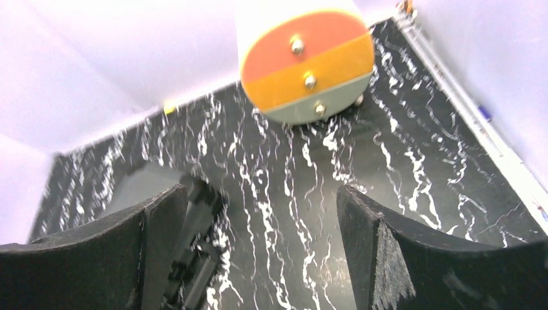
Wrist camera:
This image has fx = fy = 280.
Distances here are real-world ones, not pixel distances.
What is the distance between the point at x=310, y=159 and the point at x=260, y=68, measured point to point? 8.2 inches
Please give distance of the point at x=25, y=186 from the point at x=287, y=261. 33.3 inches
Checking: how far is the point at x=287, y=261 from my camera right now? 19.1 inches
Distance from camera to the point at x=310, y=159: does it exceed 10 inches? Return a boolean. true
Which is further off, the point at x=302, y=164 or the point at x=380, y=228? the point at x=302, y=164
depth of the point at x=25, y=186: 32.6 inches
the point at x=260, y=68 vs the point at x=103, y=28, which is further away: the point at x=103, y=28
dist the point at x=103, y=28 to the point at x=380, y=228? 29.7 inches
